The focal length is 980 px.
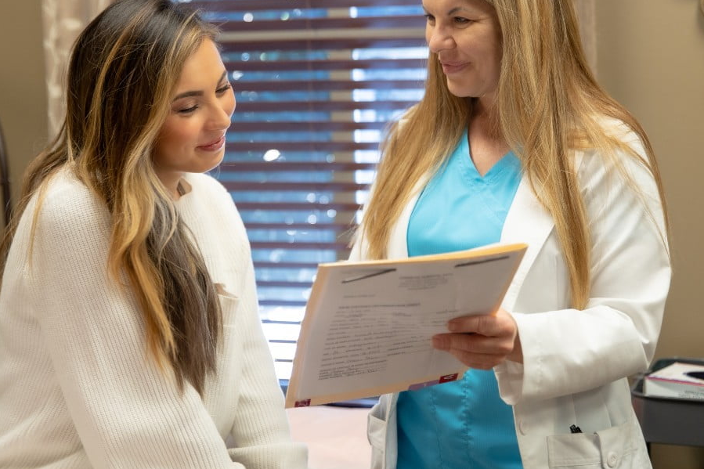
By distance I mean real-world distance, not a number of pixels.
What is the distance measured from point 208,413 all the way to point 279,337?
1.60 meters

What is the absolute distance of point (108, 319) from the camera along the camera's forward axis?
4.53ft

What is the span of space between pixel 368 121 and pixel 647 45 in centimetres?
87

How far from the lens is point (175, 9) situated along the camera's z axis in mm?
1509

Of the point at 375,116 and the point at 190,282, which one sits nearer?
the point at 190,282

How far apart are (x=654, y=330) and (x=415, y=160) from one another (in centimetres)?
51

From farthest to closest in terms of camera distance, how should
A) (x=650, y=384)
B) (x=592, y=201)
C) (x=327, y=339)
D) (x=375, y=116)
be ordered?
1. (x=375, y=116)
2. (x=650, y=384)
3. (x=592, y=201)
4. (x=327, y=339)

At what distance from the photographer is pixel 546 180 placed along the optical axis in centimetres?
150

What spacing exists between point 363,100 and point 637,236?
160 centimetres

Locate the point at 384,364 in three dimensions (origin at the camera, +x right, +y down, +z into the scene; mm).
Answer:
(46, 182, 1368)

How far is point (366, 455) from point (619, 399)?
1.11 metres

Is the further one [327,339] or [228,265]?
[228,265]

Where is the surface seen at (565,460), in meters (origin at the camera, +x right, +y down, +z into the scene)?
(0.32, 0.34, 1.47)

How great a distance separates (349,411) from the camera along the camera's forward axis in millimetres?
2964

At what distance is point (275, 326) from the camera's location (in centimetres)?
310

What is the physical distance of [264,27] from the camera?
3051mm

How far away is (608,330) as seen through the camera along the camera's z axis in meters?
1.43

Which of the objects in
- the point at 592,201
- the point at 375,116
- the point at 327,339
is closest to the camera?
the point at 327,339

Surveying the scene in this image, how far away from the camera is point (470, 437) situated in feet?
5.12

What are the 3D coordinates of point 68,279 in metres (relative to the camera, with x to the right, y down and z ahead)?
(-0.39, 0.06, 1.38)

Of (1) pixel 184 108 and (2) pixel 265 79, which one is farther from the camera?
(2) pixel 265 79

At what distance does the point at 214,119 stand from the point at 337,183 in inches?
59.7

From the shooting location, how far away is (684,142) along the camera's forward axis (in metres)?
2.53
